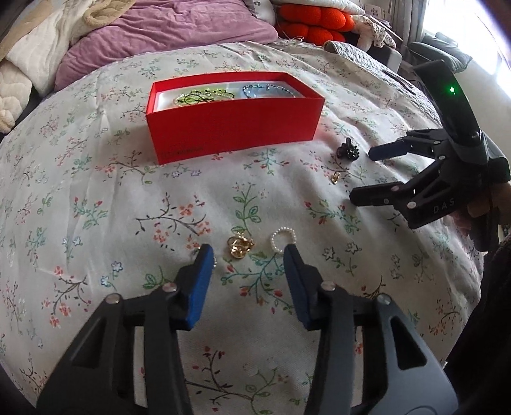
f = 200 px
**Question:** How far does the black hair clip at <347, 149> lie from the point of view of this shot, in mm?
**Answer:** 185 mm.

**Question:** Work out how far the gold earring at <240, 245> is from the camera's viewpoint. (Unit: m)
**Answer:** 0.134 m.

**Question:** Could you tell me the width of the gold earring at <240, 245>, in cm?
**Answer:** 1.6 cm.

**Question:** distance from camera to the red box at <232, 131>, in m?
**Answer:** 0.177 m.

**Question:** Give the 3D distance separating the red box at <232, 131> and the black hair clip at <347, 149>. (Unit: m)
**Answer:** 0.122 m.

